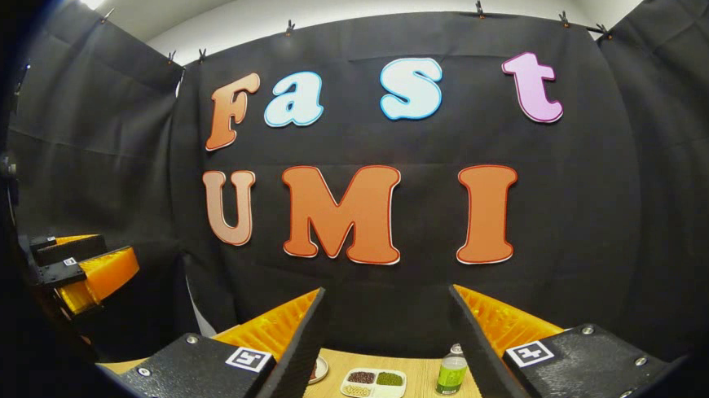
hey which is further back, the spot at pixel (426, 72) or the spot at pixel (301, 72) the spot at pixel (301, 72)
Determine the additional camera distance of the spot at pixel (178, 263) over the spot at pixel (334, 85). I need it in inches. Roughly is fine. 12in
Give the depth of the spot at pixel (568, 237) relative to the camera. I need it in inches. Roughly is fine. 21in
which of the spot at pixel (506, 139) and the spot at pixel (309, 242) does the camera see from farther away the spot at pixel (309, 242)
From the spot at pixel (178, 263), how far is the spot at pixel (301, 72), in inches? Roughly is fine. 45in
